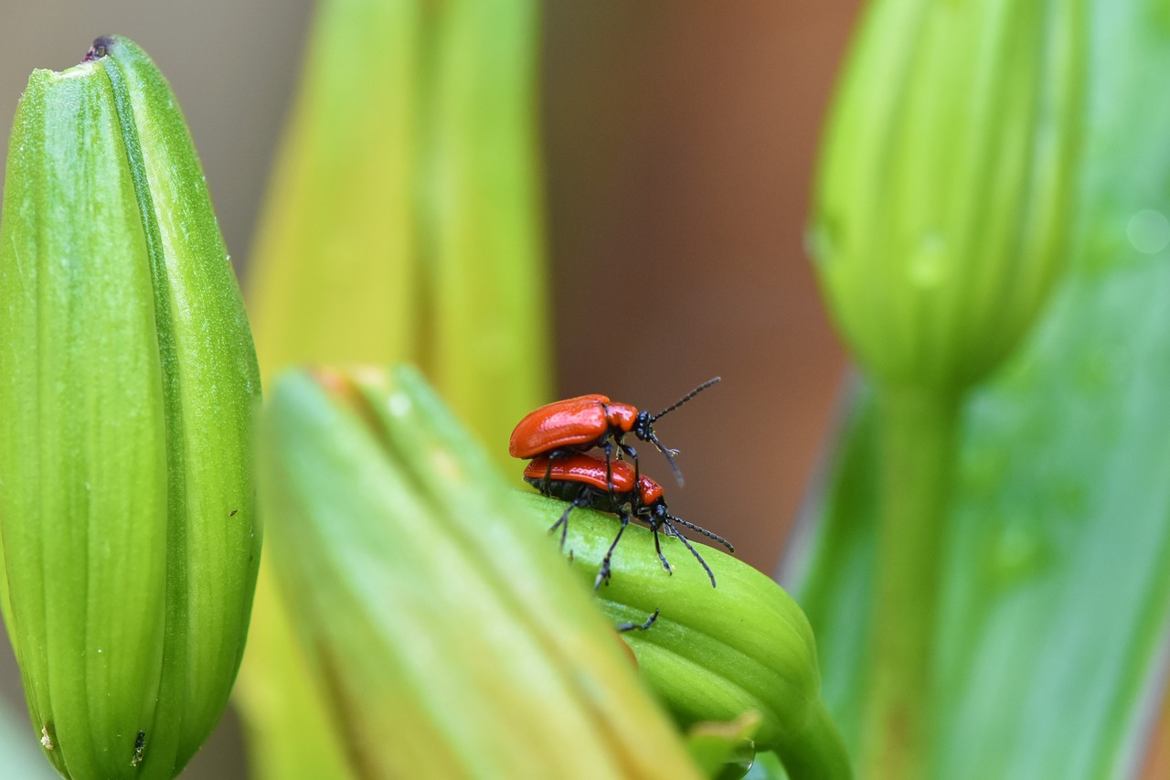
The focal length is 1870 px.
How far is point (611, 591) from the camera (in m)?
0.083
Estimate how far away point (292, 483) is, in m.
0.069
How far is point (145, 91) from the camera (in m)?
0.082
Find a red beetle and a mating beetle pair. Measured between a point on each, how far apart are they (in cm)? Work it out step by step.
Red beetle: at (590, 429), depth ≈ 9.6 cm
Mating beetle pair: at (601, 475), depth ≈ 9.1 cm
Gap in the image plane ≈ 0.2 cm
Depth gap = 9.6 - 9.1 = 0.5 cm
Straight-line distance = √(gap in the image plane² + depth gap²) = √(0.2² + 0.5²) = 0.5 cm
